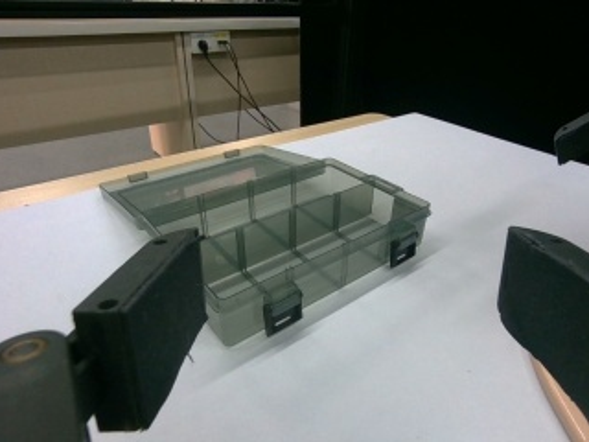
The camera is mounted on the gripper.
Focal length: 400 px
[INFO] camera range to point (146, 258): 7.8 centimeters
[INFO] camera-to-point (243, 420) distance: 20.7 centimeters
[INFO] Distance (point (243, 420), point (146, 258)): 16.0 centimeters
[INFO] sensor-to-point (39, 37) distance: 93.8 centimeters
[INFO] point (310, 56) behind point (427, 69) (depth): 18.4 centimeters
[INFO] point (175, 174) distance to camera: 45.2 centimeters
[INFO] point (440, 231) distance from lens: 37.0 centimeters
